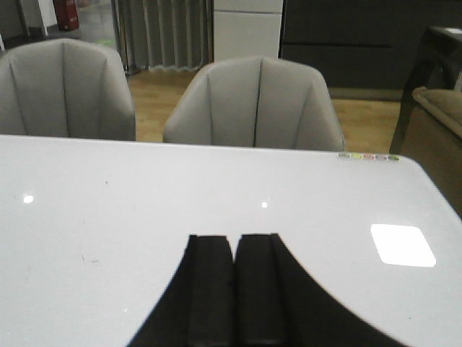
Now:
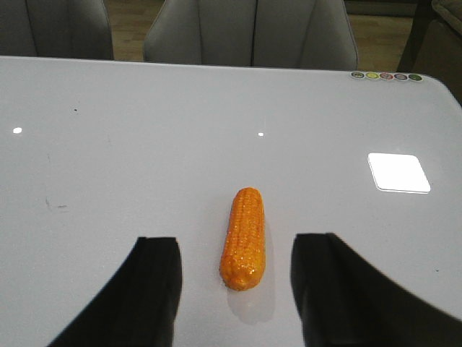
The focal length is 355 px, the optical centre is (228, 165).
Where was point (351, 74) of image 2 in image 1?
[338, 155]
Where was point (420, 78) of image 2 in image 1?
[398, 159]
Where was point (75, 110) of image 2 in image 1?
[106, 182]
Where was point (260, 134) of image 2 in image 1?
[261, 204]
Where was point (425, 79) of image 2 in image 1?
[402, 160]
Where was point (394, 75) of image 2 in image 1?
[375, 156]
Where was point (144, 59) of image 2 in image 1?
[163, 141]
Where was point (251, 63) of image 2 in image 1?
[254, 144]
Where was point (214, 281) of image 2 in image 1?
hidden
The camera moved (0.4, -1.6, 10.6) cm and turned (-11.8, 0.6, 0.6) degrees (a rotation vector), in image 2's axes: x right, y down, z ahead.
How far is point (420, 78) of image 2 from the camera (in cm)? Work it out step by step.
In image 1: (398, 159)
Lens distortion: small
Corrected for the turn = (398, 159) rotated by (11.8, -0.6, -0.6) degrees = (397, 83)
Shift in x = 397 - 420 = -23 px
Pixels from centre = 397 - 228 = 169 px
Depth = (focal length * move right - pixels from centre * move ahead) / shift = (355 * 0.4 - 169 * 10.6) / (-23) = (142 - 1791.4) / (-23) = -1649.4 / (-23) = 71.7 cm
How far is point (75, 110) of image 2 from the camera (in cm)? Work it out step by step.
In image 1: (106, 182)
Lens distortion: small
Corrected for the turn = (106, 182) rotated by (11.8, -0.6, -0.6) degrees = (100, 110)
Shift in x = 100 - 75 = 25 px
Pixels from centre = 100 - 228 = -128 px
Depth = (focal length * move right - pixels from centre * move ahead) / shift = (355 * 0.4 - (-128) * 10.6) / 25 = (142 - (-1356.8)) / 25 = 1498.8 / 25 = 60.0 cm
